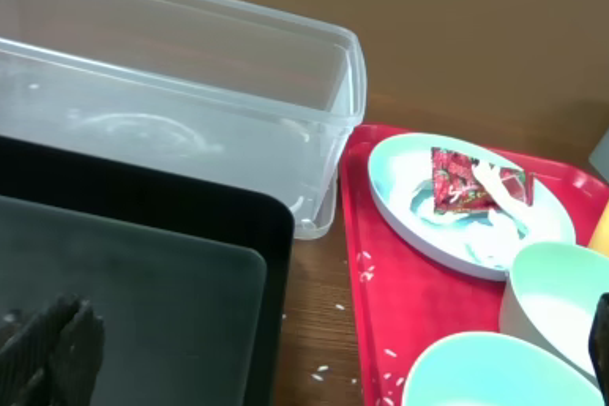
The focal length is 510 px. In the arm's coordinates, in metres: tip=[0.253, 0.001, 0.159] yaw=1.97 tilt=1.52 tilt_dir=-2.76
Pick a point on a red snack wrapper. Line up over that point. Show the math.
Red snack wrapper: at (459, 193)
Where the gripper would land: below the picture
Gap right in the picture ≈ 0.132 m
Gap up in the picture ≈ 0.272 m
Picture right, in the arm's axes = (cos(yaw), sin(yaw)) = (cos(1.97), sin(1.97)) = (-0.389, 0.921)
Picture up, in the arm's axes = (-sin(yaw), cos(yaw)) = (-0.921, -0.389)
Move = gap right × picture right + gap up × picture up = 0.132 × (-0.389, 0.921) + 0.272 × (-0.921, -0.389) = (-0.302, 0.016) m
Goal = tip + move = (0.253, 0.001) + (-0.302, 0.016) = (-0.049, 0.017) m
Length of the move = √((-0.302)² + 0.016²) = 0.302 m
Lined up before the move (within 0.02 m)? 0.302 ≥ 0.02, so no
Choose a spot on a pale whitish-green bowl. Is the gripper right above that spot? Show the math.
Pale whitish-green bowl: at (483, 376)
Where the gripper would land: below the picture
Gap right in the picture ≈ 0.114 m
Gap up in the picture ≈ 0.106 m
Picture right, in the arm's axes = (cos(yaw), sin(yaw)) = (cos(1.97), sin(1.97)) = (-0.389, 0.921)
Picture up, in the arm's axes = (-sin(yaw), cos(yaw)) = (-0.921, -0.389)
Move = gap right × picture right + gap up × picture up = 0.114 × (-0.389, 0.921) + 0.106 × (-0.921, -0.389) = (-0.142, 0.064) m
Goal = tip + move = (0.253, 0.001) + (-0.142, 0.064) = (0.111, 0.065) m
Length of the move = √((-0.142)² + 0.064²) = 0.156 m
Lined up (within 0.02 m)? 0.156 ≥ 0.02, so no
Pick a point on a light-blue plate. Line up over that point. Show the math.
Light-blue plate: at (474, 242)
Where the gripper would land: below the picture
Gap right in the picture ≈ 0.148 m
Gap up in the picture ≈ 0.243 m
Picture right, in the arm's axes = (cos(yaw), sin(yaw)) = (cos(1.97), sin(1.97)) = (-0.389, 0.921)
Picture up, in the arm's axes = (-sin(yaw), cos(yaw)) = (-0.921, -0.389)
Move = gap right × picture right + gap up × picture up = 0.148 × (-0.389, 0.921) + 0.243 × (-0.921, -0.389) = (-0.281, 0.042) m
Goal = tip + move = (0.253, 0.001) + (-0.281, 0.042) = (-0.028, 0.043) m
Length of the move = √((-0.281)² + 0.042²) = 0.284 m
Lined up before the move (within 0.02 m)? 0.284 ≥ 0.02, so no
